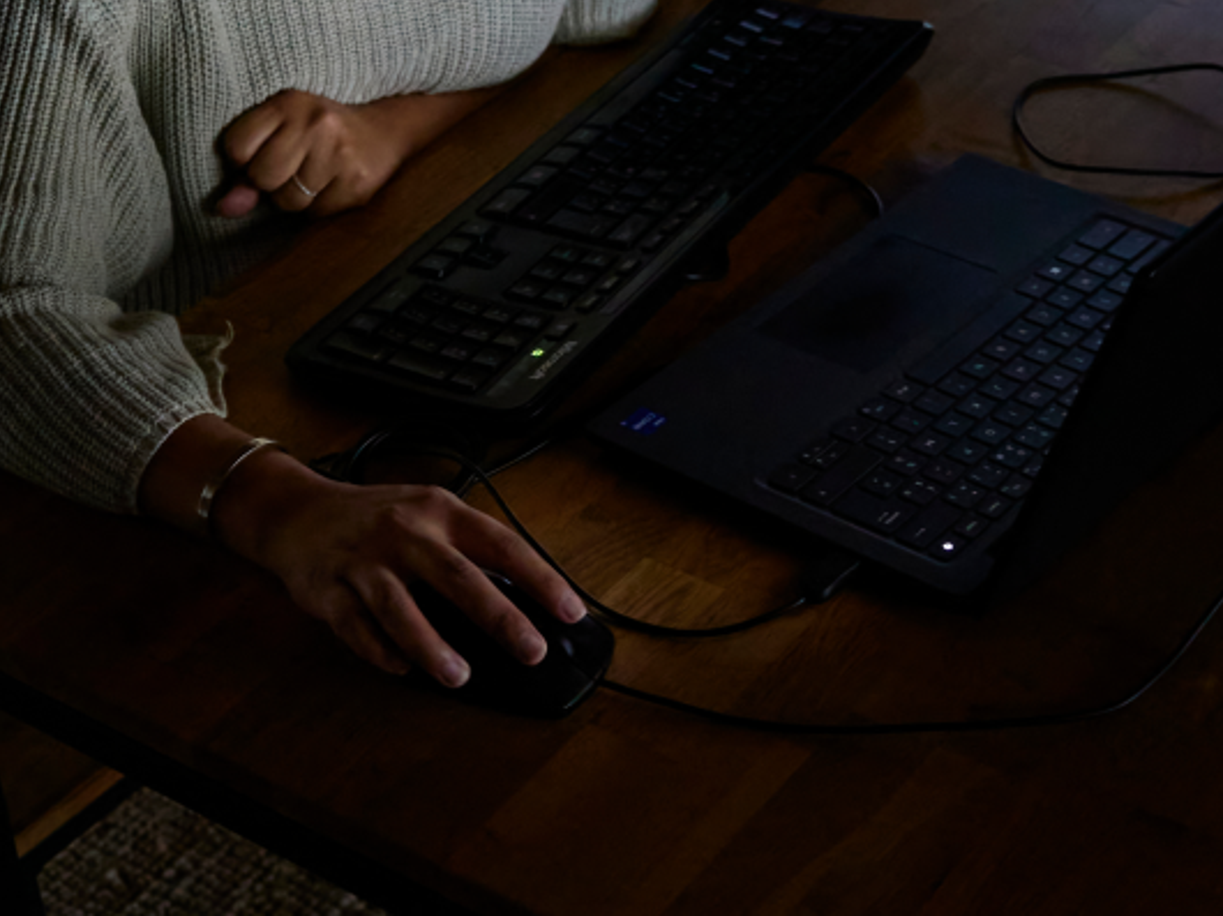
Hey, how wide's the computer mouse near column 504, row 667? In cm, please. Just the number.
5.3
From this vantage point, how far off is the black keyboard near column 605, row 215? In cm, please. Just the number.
145.2
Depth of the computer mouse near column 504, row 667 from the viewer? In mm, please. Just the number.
1197
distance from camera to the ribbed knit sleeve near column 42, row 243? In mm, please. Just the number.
1362
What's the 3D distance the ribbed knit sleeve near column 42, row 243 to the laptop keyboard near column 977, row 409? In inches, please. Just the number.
19.4
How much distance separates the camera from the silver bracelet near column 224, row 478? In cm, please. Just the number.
128.6
